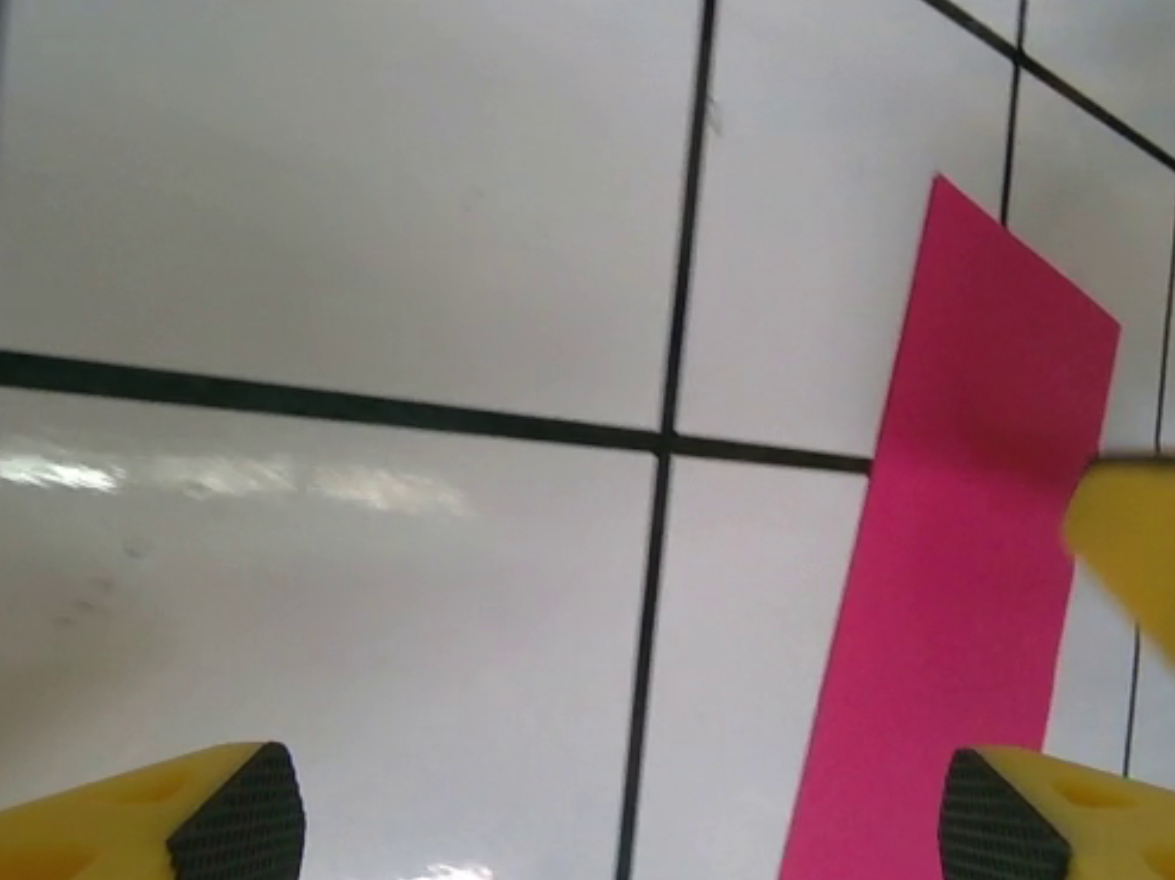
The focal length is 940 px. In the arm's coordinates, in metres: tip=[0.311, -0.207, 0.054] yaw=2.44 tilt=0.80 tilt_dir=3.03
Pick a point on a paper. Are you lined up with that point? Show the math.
Paper: at (969, 586)
Going straight down, the gripper lands at: (401, 684)
Error right in the image ≈ 0.144 m
Error up in the image ≈ -0.005 m (measured parallel to the ground, though from here the point appears above the landing spot)
Image right, in the arm's axes = (cos(yaw), sin(yaw)) = (cos(2.44), sin(2.44)) = (-0.764, 0.645)
Image up, in the arm's axes = (-sin(yaw), cos(yaw)) = (-0.645, -0.764)
Move = error right · image right + error up · image up = 0.144 · (-0.764, 0.645) + (-0.005) · (-0.645, -0.764) = (-0.107, 0.097) m
New position = tip + move = (0.311, -0.207) + (-0.107, 0.097) = (0.204, -0.110) m
Length of the move = √((-0.107)² + 0.097²) = 0.144 m
Lined up (within 0.02 m)? 0.144 ≥ 0.02, so no
